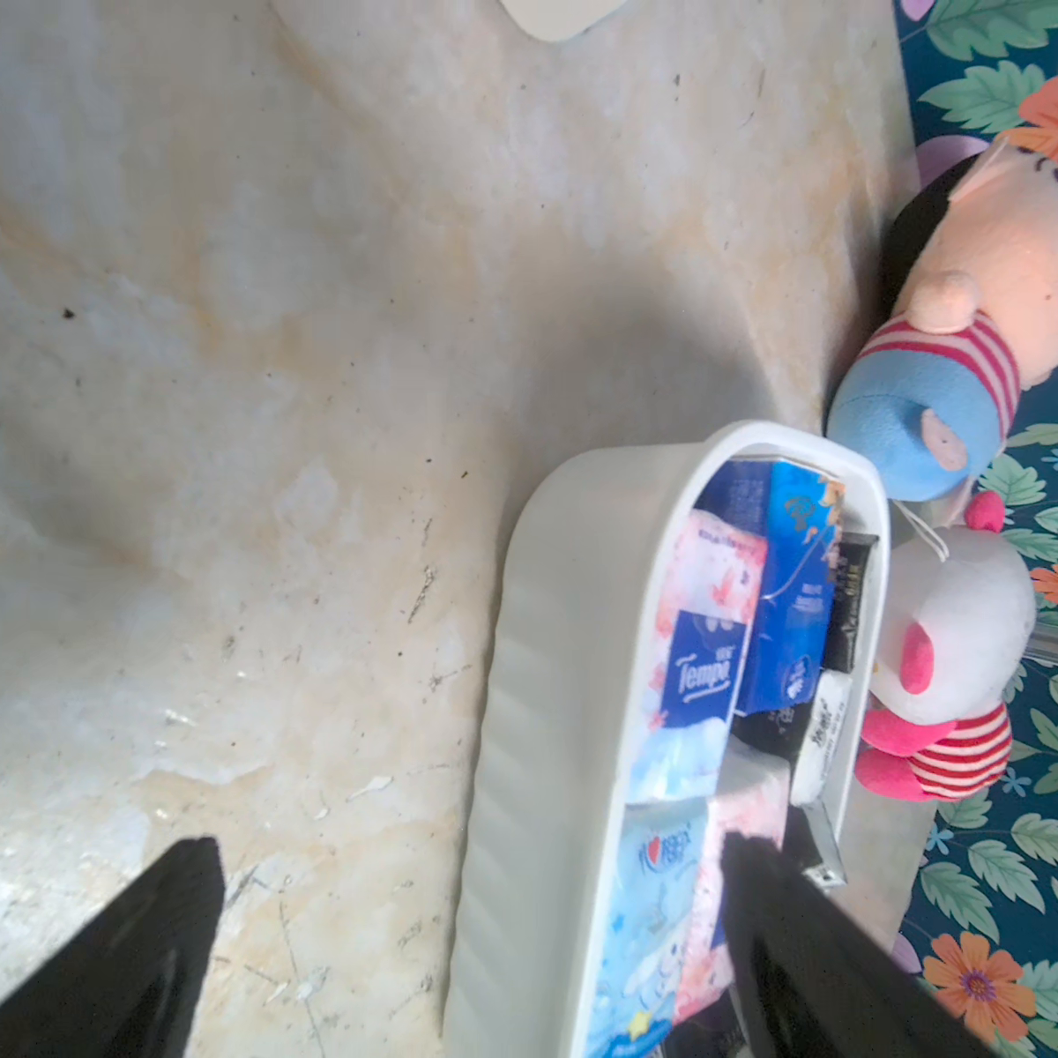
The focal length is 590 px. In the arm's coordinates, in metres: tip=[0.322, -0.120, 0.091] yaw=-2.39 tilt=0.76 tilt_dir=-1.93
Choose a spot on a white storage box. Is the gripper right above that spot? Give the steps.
White storage box: pixel (600, 519)
Where the gripper would land: (291, 703)
Offset right in the image ≈ 0.061 m
Offset up in the image ≈ 0.044 m
Image right, in the arm's axes = (cos(yaw), sin(yaw)) = (cos(-2.39), sin(-2.39)) = (-0.731, -0.683)
Image up, in the arm's axes = (-sin(yaw), cos(yaw)) = (0.683, -0.731)
Move = offset right × image right + offset up × image up = 0.061 × (-0.731, -0.683) + 0.044 × (0.683, -0.731) = (-0.015, -0.074) m
New position = tip + move = (0.322, -0.120) + (-0.015, -0.074) = (0.307, -0.194) m
Length of the move = √((-0.015)² + (-0.074)²) = 0.076 m
Lined up (within 0.02 m)? 0.076 ≥ 0.02, so no
